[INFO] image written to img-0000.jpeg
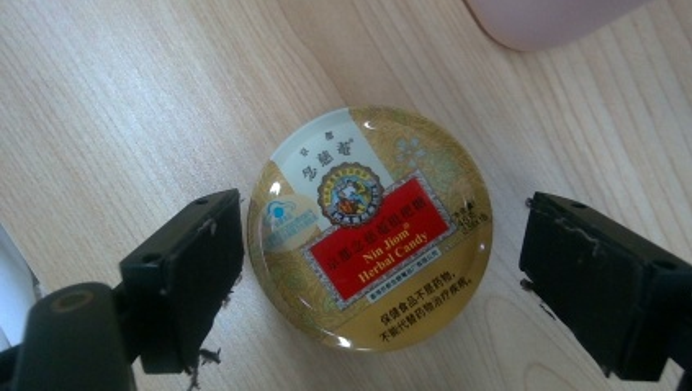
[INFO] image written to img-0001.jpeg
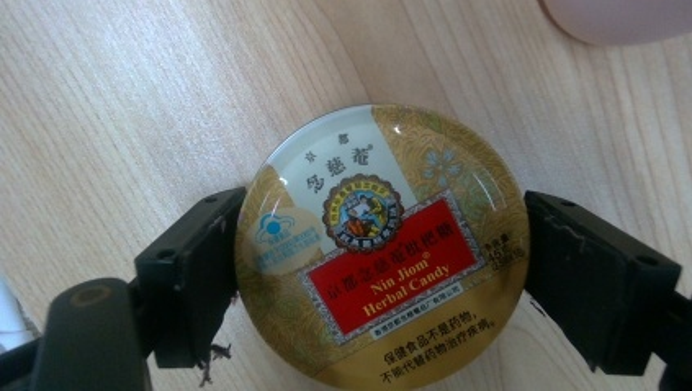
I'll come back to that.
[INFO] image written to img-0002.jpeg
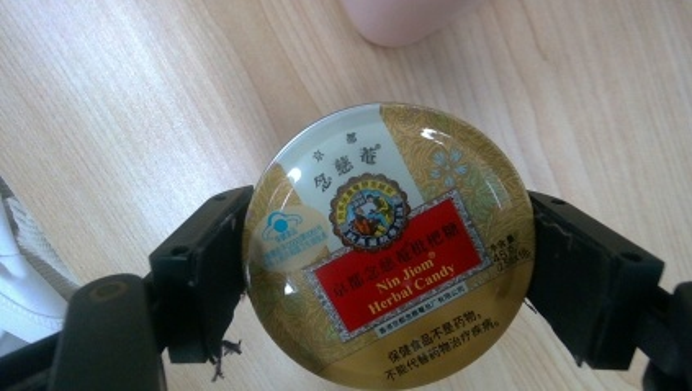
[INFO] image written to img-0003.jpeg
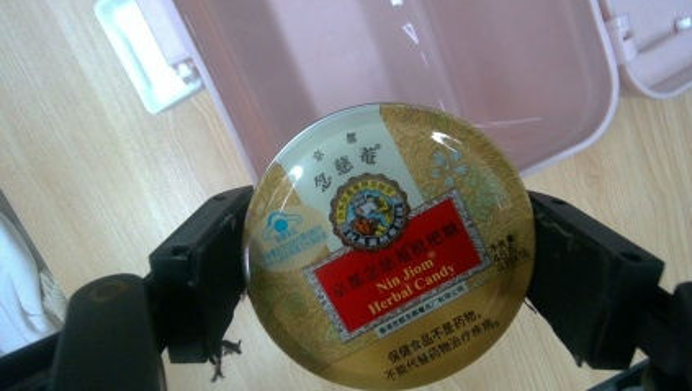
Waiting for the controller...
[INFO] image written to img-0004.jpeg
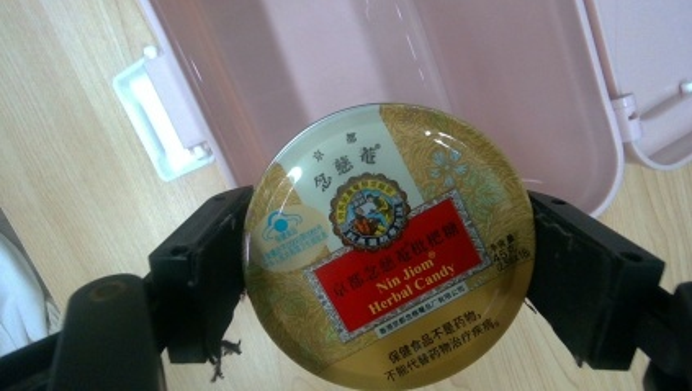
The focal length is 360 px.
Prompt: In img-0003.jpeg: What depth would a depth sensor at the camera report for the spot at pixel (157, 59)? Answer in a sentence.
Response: Looking through the camera, the spot at pixel (157, 59) is about 0.136 meters away.

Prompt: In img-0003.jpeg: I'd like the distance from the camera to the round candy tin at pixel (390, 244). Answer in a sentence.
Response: Measured from the camera, the round candy tin at pixel (390, 244) is 0.077 meters away.

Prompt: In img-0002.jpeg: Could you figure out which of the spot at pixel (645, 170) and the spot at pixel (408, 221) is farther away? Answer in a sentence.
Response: Between the spot at pixel (645, 170) and the spot at pixel (408, 221), the more distant from the lens is the spot at pixel (645, 170).

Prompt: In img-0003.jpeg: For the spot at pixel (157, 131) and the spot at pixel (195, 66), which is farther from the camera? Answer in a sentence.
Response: Looking at the spot at pixel (157, 131) and the spot at pixel (195, 66), the one further back is the spot at pixel (157, 131).

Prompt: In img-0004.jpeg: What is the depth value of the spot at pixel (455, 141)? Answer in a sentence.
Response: The spot at pixel (455, 141) appears at a camera distance of 0.075 meters.

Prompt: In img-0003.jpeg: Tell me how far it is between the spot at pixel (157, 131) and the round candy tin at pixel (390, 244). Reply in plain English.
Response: Straight-line distance, the spot at pixel (157, 131) to the round candy tin at pixel (390, 244): 0.219 meters.

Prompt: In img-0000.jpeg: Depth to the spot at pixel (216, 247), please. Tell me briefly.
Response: The spot at pixel (216, 247) sits 0.080 meters from the camera.

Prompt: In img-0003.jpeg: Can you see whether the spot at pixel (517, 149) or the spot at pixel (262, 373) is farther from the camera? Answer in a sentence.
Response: Of the two, the spot at pixel (517, 149) and the spot at pixel (262, 373), the farther is the spot at pixel (262, 373).

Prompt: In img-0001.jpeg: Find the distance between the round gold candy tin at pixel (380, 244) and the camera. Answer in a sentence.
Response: As far as I can tell, the round gold candy tin at pixel (380, 244) is 0.075 meters from the camera.

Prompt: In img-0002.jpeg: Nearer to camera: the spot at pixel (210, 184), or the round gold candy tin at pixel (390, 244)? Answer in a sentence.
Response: Of the spot at pixel (210, 184) and the round gold candy tin at pixel (390, 244), nearest the camera position is the round gold candy tin at pixel (390, 244).

